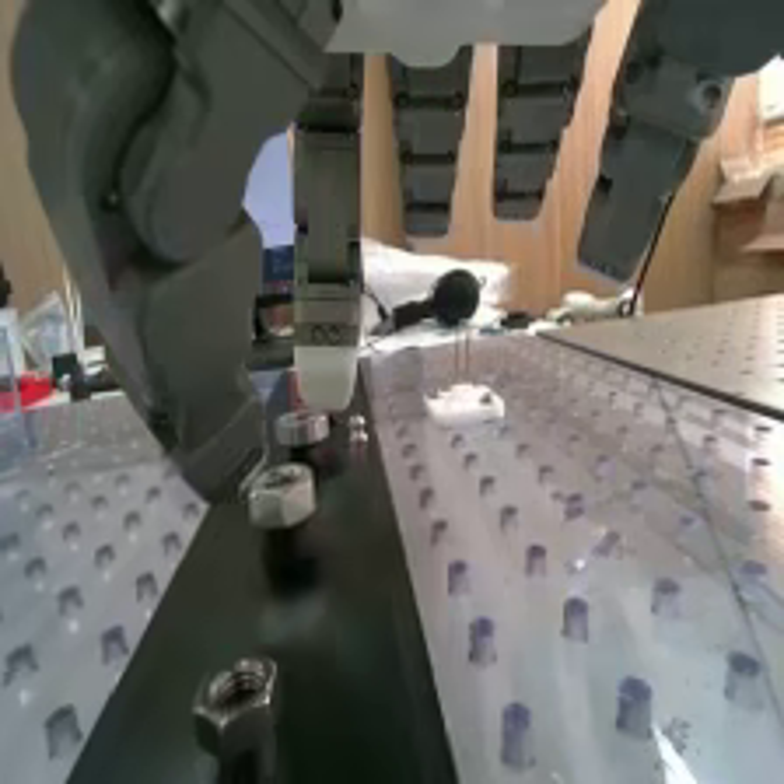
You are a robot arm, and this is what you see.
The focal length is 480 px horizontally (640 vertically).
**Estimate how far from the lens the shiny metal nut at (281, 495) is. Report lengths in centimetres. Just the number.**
13.8

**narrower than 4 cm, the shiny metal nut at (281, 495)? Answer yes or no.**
yes

